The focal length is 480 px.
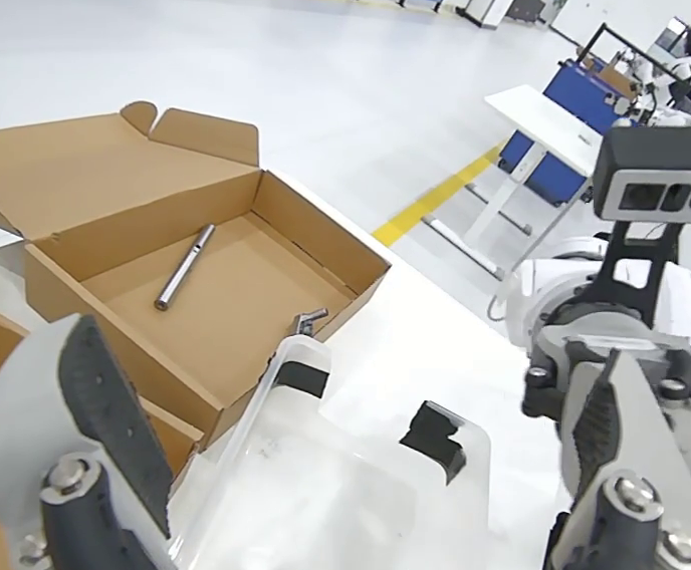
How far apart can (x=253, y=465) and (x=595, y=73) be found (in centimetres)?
314.8

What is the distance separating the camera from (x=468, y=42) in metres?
5.540

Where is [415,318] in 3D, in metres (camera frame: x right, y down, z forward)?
(0.095, 0.046, 0.652)

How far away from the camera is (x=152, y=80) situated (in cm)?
226.7

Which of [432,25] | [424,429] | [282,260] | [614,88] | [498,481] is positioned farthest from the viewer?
[432,25]

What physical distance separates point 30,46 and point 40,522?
99.96 inches

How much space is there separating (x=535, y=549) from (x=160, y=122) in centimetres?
71.6

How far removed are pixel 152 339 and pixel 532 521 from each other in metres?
0.428

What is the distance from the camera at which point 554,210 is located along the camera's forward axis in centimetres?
320.1

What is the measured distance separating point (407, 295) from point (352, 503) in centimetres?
33.9

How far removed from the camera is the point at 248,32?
3.262 metres

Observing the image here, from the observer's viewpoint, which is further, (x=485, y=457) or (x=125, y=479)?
(x=485, y=457)

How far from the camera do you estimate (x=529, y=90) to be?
2.389 meters

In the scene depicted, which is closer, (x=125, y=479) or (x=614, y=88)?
(x=125, y=479)

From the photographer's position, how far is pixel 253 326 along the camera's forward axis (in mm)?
514

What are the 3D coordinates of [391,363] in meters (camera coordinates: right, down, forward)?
(0.054, 0.093, 0.564)

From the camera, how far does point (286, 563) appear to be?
346 millimetres

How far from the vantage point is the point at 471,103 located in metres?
4.259

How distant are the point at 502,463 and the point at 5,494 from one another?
1.744 feet

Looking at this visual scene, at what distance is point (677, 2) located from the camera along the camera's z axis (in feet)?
17.778

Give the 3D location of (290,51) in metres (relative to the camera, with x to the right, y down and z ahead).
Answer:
(-0.365, -1.559, 3.344)

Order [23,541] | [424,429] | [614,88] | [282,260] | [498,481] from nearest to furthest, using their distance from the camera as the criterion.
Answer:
[23,541] < [424,429] < [498,481] < [282,260] < [614,88]

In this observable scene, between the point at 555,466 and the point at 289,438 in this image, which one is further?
the point at 555,466
